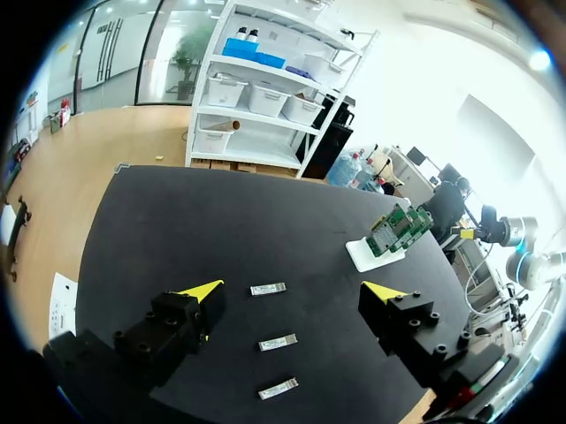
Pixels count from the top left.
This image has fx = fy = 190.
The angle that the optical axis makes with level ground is 41°.
